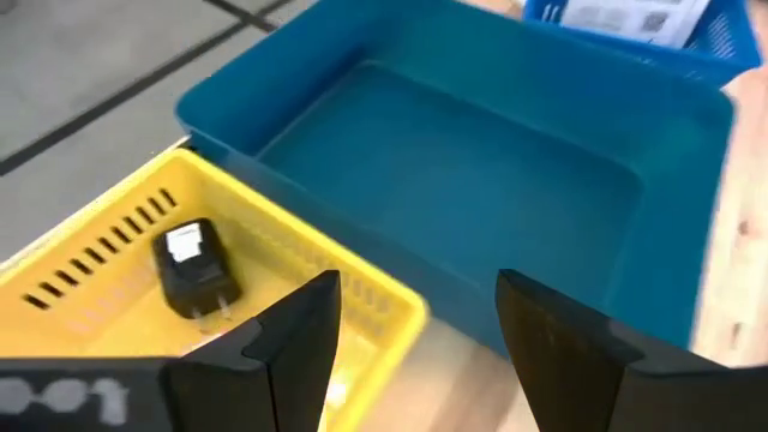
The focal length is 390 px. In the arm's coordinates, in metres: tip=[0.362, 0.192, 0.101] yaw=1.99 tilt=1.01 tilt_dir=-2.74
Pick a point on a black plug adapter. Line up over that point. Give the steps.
Black plug adapter: pixel (192, 270)
Spot straight below the gripper: (411, 343)
Error right in the picture ≈ -0.102 m
Error up in the picture ≈ 0.041 m
Picture right, in the arm's axes = (cos(yaw), sin(yaw)) = (cos(1.99), sin(1.99)) = (-0.407, 0.913)
Picture up, in the arm's axes = (-sin(yaw), cos(yaw)) = (-0.913, -0.407)
Move = error right · picture right + error up · picture up = -0.102 · (-0.407, 0.913) + 0.041 · (-0.913, -0.407) = (0.004, -0.110) m
New position = tip + move = (0.362, 0.192) + (0.004, -0.110) = (0.366, 0.082) m
Distance to move = √(0.004² + (-0.110)²) = 0.110 m
Lined up before moving (within 0.02 m)? 0.110 ≥ 0.02, so no
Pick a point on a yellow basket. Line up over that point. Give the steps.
Yellow basket: pixel (108, 240)
Spot straight below the gripper: (411, 343)
Error right in the picture ≈ -0.143 m
Error up in the picture ≈ 0.053 m
Picture right, in the arm's axes = (cos(yaw), sin(yaw)) = (cos(1.99), sin(1.99)) = (-0.407, 0.913)
Picture up, in the arm's axes = (-sin(yaw), cos(yaw)) = (-0.913, -0.407)
Move = error right · picture right + error up · picture up = -0.143 · (-0.407, 0.913) + 0.053 · (-0.913, -0.407) = (0.010, -0.152) m
New position = tip + move = (0.362, 0.192) + (0.010, -0.152) = (0.372, 0.040) m
Distance to move = √(0.010² + (-0.152)²) = 0.152 m
Lined up before moving (within 0.02 m)? 0.152 ≥ 0.02, so no
